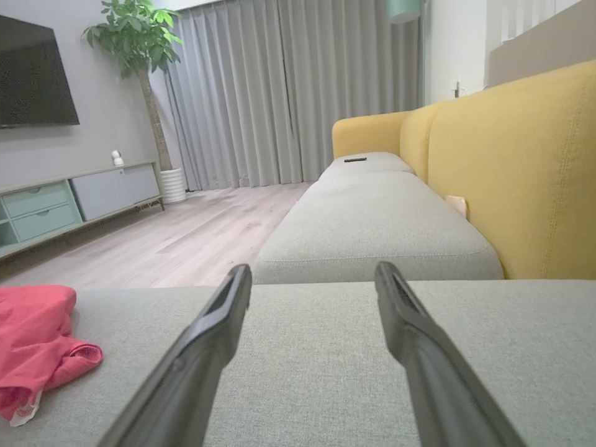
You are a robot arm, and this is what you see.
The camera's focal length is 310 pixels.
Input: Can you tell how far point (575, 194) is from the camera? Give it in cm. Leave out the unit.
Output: 48.8
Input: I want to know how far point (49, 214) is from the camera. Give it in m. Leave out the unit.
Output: 2.064
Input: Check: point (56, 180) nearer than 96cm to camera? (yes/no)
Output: no
